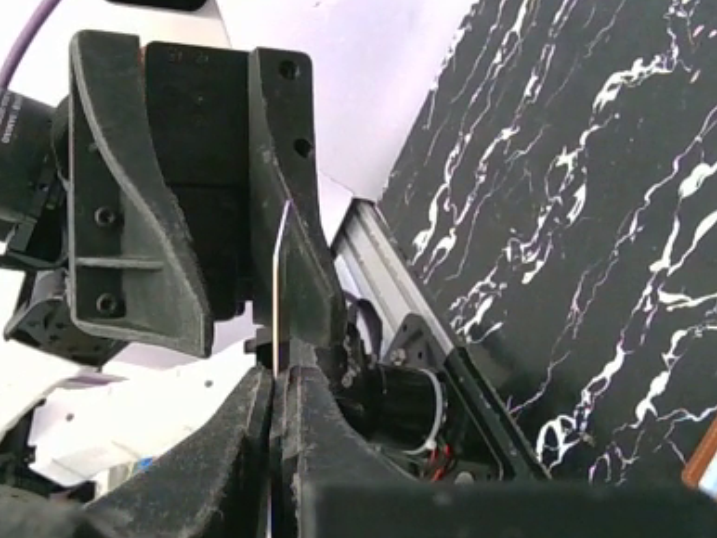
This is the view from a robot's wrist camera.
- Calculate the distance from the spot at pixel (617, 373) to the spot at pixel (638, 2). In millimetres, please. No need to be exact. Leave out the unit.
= 240
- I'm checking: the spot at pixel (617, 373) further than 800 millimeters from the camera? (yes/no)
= No
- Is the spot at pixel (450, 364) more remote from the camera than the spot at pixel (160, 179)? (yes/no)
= Yes
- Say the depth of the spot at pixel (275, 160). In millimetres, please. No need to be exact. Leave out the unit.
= 243
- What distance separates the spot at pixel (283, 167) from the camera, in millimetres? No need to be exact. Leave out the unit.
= 241
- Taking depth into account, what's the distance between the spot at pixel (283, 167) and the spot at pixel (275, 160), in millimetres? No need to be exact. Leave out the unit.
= 4
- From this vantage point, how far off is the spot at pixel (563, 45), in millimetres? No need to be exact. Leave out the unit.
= 541
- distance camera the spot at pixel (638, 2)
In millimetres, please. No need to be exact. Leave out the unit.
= 480
